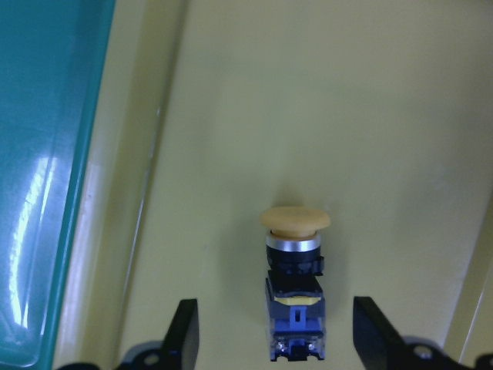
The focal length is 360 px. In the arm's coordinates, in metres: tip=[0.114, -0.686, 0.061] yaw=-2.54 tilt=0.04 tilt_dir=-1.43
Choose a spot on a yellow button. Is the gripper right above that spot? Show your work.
Yellow button: pixel (292, 285)
Where the gripper would land: (271, 299)
Offset right in the image: about 0.011 m
Offset up in the image: about 0.007 m
Image right, in the arm's axes = (cos(yaw), sin(yaw)) = (cos(-2.54), sin(-2.54)) = (-0.824, -0.566)
Image up, in the arm's axes = (-sin(yaw), cos(yaw)) = (0.566, -0.824)
Move = offset right * image right + offset up * image up = 0.011 * (-0.824, -0.566) + 0.007 * (0.566, -0.824) = (-0.005, -0.012) m
Target = tip + move = (0.114, -0.686) + (-0.005, -0.012) = (0.109, -0.698) m
Distance to move = sqrt((-0.005)^2 + (-0.012)^2) = 0.013 m
Lined up (within 0.02 m)? 0.013 < 0.02, so yes
